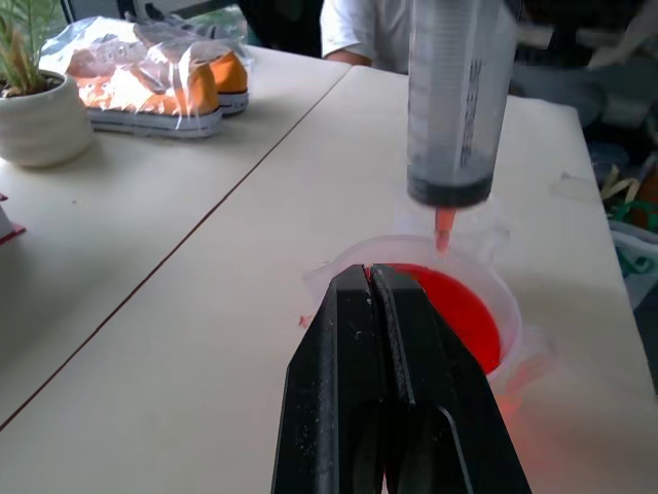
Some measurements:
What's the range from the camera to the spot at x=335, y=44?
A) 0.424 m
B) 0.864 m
B
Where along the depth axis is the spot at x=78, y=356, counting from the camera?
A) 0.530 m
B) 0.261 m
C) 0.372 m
B
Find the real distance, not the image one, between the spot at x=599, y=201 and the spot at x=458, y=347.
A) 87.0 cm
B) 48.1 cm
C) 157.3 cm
B
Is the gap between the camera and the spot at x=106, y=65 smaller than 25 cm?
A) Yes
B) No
B
